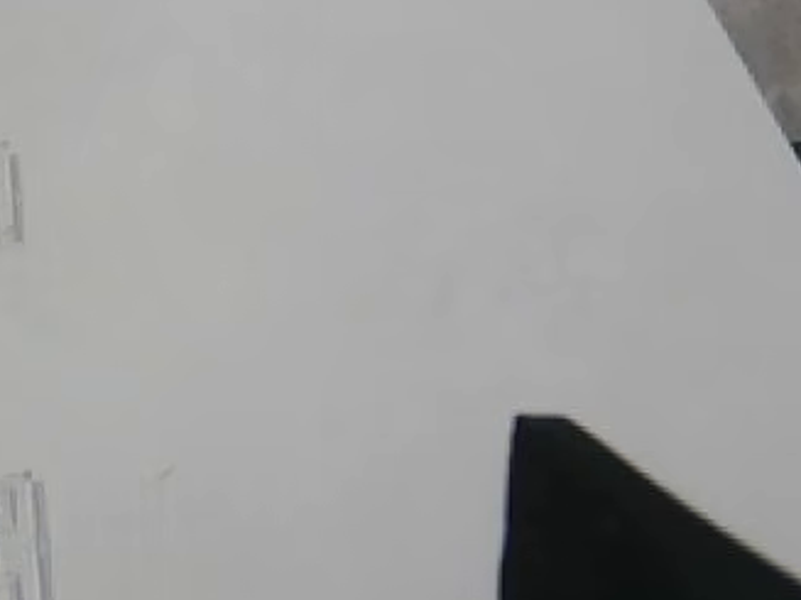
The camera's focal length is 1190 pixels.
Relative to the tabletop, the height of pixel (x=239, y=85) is 0.000 m.
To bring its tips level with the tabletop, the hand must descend 0.202 m.
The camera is 0.316 m above the tabletop.
